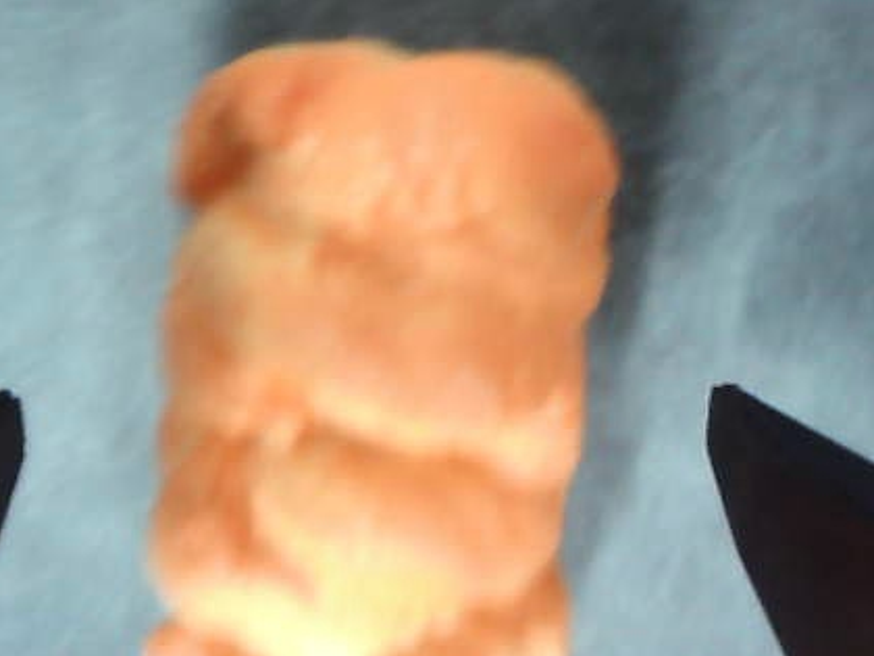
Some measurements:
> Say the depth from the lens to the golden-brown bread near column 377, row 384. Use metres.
The camera is 0.104 m from the golden-brown bread near column 377, row 384.
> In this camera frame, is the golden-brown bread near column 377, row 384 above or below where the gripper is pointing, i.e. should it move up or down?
Up from the camera's view.
